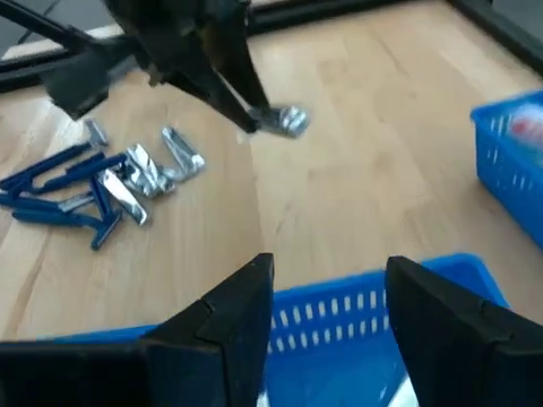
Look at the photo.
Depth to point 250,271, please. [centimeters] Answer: 9.2
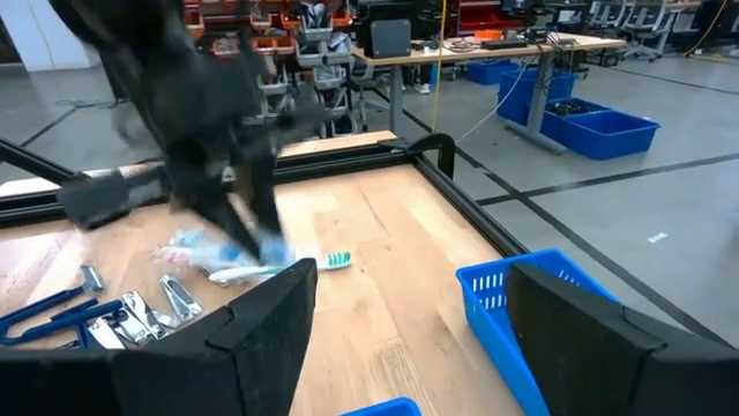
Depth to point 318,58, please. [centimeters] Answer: 207.5
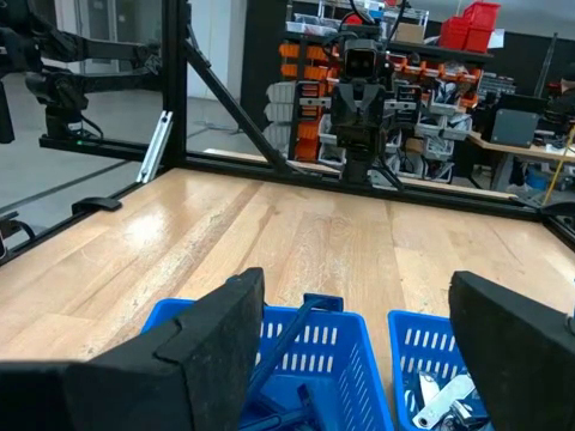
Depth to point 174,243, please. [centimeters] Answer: 49.4
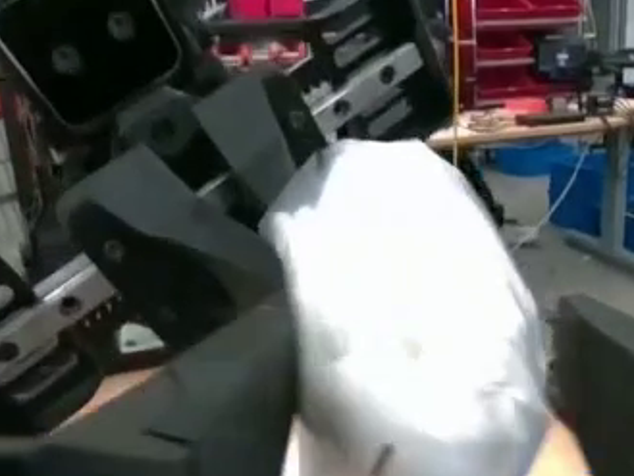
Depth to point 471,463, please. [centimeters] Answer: 8.2
